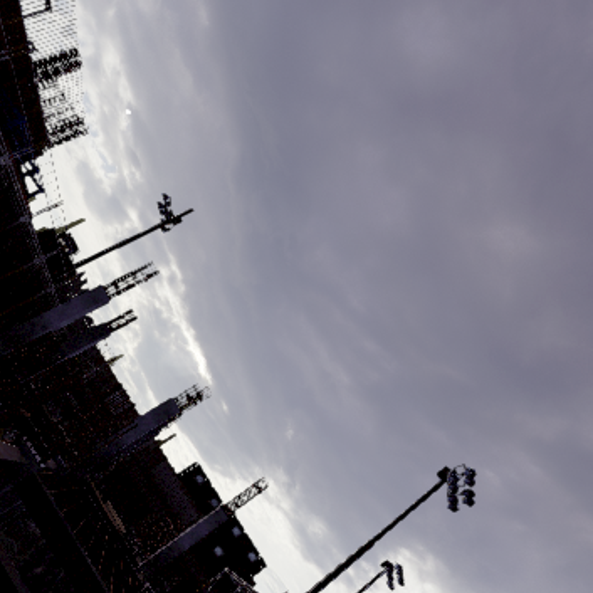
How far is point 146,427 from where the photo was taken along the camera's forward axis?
1862cm

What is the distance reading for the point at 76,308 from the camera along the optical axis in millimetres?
19231

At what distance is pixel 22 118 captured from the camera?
2121cm

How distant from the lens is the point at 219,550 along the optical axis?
47.2 meters

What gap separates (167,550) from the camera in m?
21.9

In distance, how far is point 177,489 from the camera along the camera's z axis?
47.7m
